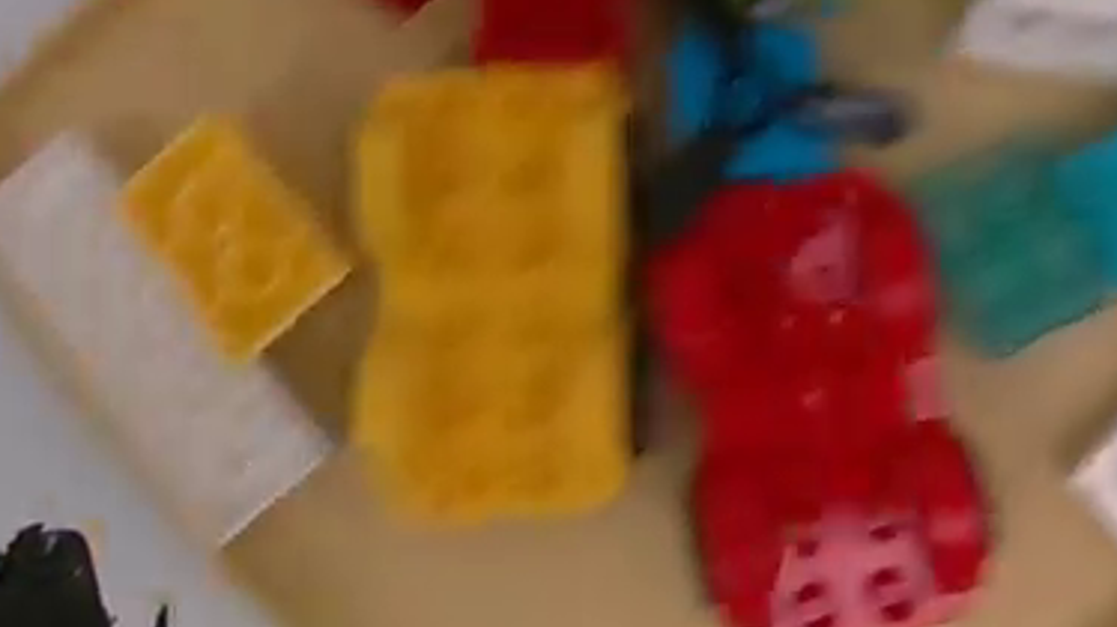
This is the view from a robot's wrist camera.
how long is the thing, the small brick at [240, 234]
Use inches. I make the small brick at [240, 234] about 1.9 in.
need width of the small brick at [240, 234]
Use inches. It measures about 1.4 in.
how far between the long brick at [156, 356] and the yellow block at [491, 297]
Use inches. About 3.4 in, straight-line.
